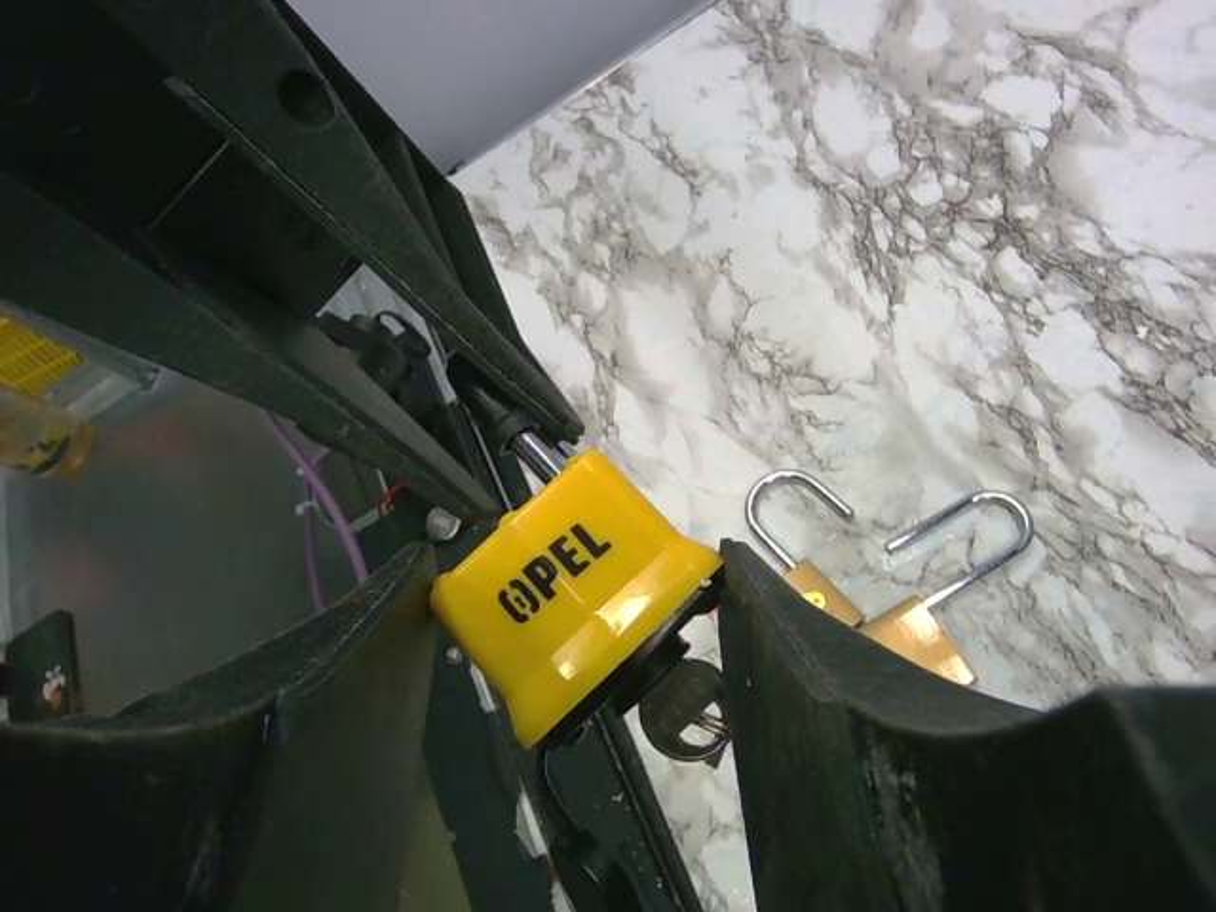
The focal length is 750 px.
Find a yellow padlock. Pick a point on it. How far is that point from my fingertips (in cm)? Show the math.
Where the fingertips would meet: at (582, 559), depth: about 14.9 cm
Yellow padlock: at (580, 574), depth: about 13.2 cm
Forward = object depth - fingertip depth = 13.2 - 14.9 = -1.7 cm
Right of the fingertips: about 0.0 cm
Down from the fingertips: about 0.1 cm
Distance = sqrt(forward^2 + right^2 + down^2) = sqrt((-1.7)^2 + 0.0^2 + 0.1^2) = 1.7 cm
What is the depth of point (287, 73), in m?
0.124
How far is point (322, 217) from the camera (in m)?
0.134
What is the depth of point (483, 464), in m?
0.580
